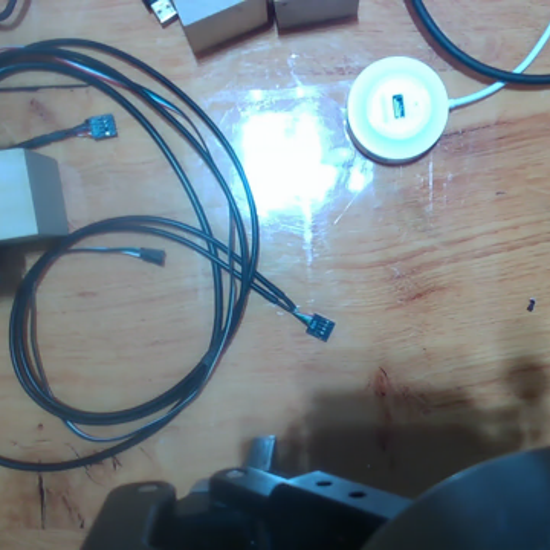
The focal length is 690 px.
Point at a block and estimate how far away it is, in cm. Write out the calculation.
Location: (26, 203)
Opposite edges: (28, 150), (28, 240)
Size in pixels = 240 - 150 = 90 px
Physical size ~ 5.0 cm
Depth = focal length * physical size / size in pixels = 690 * 5.0 / 90 = 38.3 cm
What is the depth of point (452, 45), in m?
0.414
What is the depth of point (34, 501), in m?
0.431
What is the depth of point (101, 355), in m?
0.428
